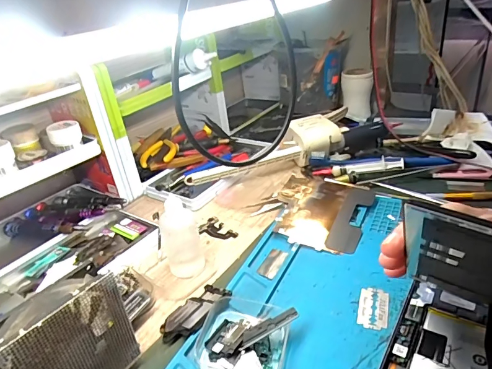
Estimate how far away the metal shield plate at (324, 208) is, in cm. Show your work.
Edge pixels: (282, 188), (370, 208)
Physical size ≈ 9.9 cm
Size in the image = sqrt((370 - 282)^2 + (208 - 188)^2) = 90 px
Focal length ≈ 370 px
Distance from the camera = focal length * physical size / size in the image = 370 * 9.9 / 90 = 40.7 cm
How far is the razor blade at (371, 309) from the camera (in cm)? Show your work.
Edge pixels: (372, 287), (372, 329)
Physical size ≈ 3.4 cm
Size in the image = 329 - 287 = 42 px
Distance from the camera = focal length * physical size / size in the image = 370 * 3.4 / 42 = 30.0 cm
